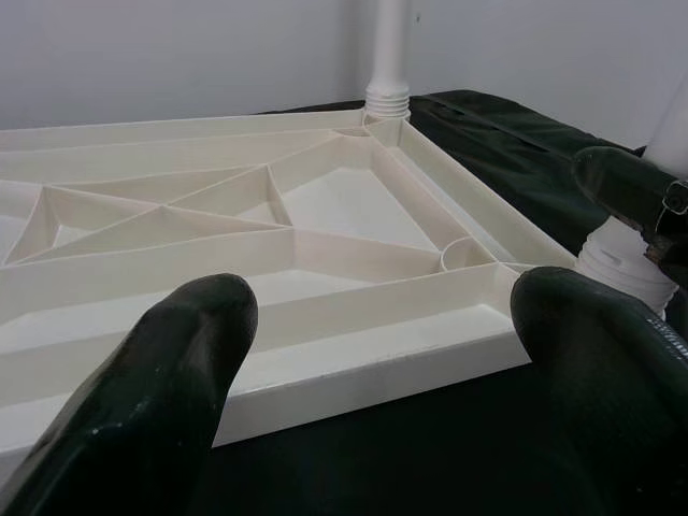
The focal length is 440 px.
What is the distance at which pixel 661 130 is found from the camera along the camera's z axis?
0.712 ft

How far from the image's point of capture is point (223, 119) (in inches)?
16.75

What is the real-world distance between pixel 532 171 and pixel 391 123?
6.07 inches

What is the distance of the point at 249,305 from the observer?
0.313 feet

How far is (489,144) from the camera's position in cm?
50.8

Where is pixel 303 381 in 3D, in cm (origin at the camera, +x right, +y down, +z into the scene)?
(-2.3, 5.9, 20.6)

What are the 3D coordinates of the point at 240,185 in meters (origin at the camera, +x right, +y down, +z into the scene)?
(-0.087, -0.055, 0.340)

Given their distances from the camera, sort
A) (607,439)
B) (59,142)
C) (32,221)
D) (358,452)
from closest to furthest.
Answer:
(607,439), (358,452), (32,221), (59,142)

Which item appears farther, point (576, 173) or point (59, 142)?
point (59, 142)

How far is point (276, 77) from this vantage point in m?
0.541

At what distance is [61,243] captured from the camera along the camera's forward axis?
0.291 m

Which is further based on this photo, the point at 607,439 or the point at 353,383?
the point at 353,383

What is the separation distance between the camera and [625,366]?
0.222 feet

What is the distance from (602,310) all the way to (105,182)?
33.8 centimetres

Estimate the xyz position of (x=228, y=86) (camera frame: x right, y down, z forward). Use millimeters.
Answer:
(-147, -201, 519)

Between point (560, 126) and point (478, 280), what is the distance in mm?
401

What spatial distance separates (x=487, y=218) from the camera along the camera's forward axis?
33.8 cm

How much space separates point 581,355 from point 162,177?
0.327 meters

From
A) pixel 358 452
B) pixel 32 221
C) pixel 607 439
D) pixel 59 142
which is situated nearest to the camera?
pixel 607 439

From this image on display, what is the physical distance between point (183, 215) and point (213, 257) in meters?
0.041

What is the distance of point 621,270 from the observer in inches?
9.29

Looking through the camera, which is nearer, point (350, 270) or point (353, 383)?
point (353, 383)

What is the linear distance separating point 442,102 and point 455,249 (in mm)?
397
